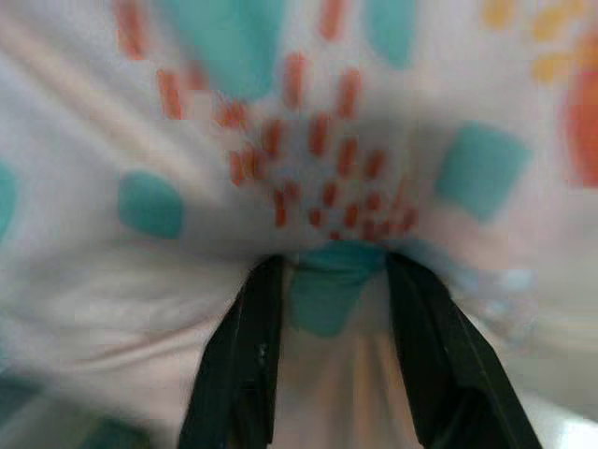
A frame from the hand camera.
<question>How far does the camera sit from the spot at pixel <129, 267>? Answer in cm. Format: JSON</question>
<answer>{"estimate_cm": 9.1}</answer>
<question>What's the 3D distance the spot at pixel <108, 133> to the spot at pixel <129, 267>? Answer in cm. Format: JSON</question>
<answer>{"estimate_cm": 3.4}</answer>
<question>Say the depth of the spot at pixel <334, 417>. Answer in cm. Format: JSON</question>
<answer>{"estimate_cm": 11.2}</answer>
<question>From this vantage point, how far off is the spot at pixel <108, 133>? Answer in cm. Format: JSON</question>
<answer>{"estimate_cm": 7.2}</answer>
<question>Say whether the spot at pixel <442, 21> is located less than 10 centimeters from the camera that shot this. Format: JSON</question>
<answer>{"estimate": true}</answer>
<question>Depth estimate for the spot at pixel <255, 409>, please. Answer in cm. Format: JSON</question>
<answer>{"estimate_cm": 7.1}</answer>
<question>Compare the depth of the spot at pixel <518, 193> and the spot at pixel <349, 360>; which is closer to the camera? Format: JSON</question>
<answer>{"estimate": "spot at pixel <518, 193>"}</answer>
